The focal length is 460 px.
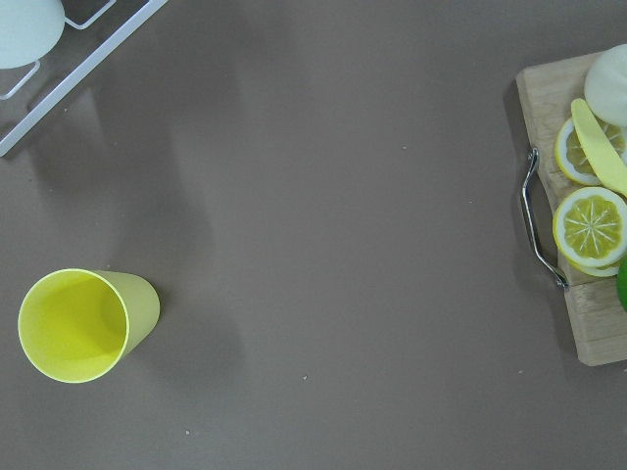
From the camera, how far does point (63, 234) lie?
0.382 m

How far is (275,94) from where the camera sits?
1.232 feet

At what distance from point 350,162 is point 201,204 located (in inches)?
5.02

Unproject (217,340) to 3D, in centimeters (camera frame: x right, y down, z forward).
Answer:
(-8.0, 8.5, 37.6)

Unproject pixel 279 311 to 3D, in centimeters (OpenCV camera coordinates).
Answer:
(-2.8, 6.1, 37.4)

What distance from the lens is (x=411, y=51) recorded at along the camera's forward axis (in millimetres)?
371

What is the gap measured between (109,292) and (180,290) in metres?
0.059

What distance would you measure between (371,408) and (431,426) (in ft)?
0.164

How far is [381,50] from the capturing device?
37.2 centimetres

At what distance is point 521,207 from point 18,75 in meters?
0.432

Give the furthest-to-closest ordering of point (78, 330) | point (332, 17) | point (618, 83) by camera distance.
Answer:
point (332, 17)
point (78, 330)
point (618, 83)

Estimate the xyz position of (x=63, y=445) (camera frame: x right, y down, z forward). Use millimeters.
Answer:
(-210, 174, 381)

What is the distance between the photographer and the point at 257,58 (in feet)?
1.235

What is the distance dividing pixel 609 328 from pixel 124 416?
15.48 inches

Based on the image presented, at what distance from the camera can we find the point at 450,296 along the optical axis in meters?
0.369

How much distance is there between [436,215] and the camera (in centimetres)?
36.9

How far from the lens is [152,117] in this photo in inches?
14.95

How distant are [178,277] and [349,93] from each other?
0.207 m

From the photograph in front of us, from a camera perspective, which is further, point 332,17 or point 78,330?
point 332,17

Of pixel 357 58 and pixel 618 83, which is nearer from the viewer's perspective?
pixel 618 83

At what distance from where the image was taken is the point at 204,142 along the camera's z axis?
1.239 feet

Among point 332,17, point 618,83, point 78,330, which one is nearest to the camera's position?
point 618,83
